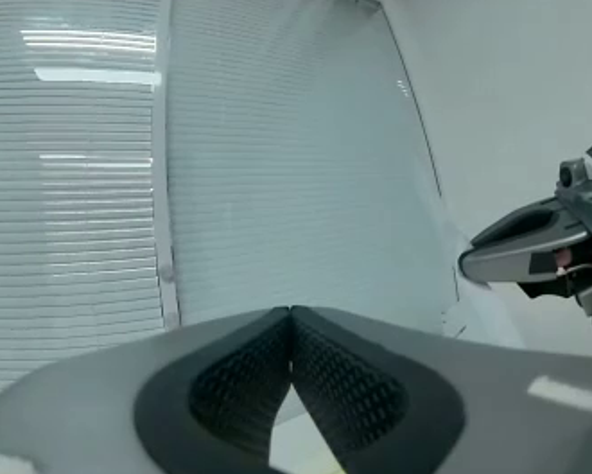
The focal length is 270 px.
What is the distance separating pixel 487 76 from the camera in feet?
3.13

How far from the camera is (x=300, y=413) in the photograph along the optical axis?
0.68m

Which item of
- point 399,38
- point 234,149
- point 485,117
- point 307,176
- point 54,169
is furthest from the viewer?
point 399,38

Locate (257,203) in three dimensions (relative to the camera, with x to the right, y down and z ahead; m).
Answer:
(-0.102, -0.086, 0.704)

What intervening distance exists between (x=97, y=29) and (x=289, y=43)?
0.62m

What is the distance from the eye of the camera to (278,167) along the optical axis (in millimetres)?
741

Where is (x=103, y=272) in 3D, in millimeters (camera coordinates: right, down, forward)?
(-404, 88, 512)

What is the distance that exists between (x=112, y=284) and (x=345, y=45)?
45.25 inches

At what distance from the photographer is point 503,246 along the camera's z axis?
7.53 inches

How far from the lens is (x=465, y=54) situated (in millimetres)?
1013

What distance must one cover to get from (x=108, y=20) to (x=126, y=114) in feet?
1.00

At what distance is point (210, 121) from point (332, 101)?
45.2cm

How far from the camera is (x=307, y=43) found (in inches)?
32.69

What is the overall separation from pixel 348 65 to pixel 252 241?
2.605 feet

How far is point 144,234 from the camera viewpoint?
0.56 metres

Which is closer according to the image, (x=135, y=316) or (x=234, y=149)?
(x=135, y=316)

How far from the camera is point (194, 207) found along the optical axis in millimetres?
623

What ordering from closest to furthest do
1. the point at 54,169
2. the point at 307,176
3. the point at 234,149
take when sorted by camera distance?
the point at 54,169, the point at 234,149, the point at 307,176

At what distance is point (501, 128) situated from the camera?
95.3cm

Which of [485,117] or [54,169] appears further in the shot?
[485,117]

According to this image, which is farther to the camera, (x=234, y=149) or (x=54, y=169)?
(x=234, y=149)

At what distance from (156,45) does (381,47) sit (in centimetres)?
100.9

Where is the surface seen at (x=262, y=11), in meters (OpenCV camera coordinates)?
(-0.121, -0.788, 0.744)
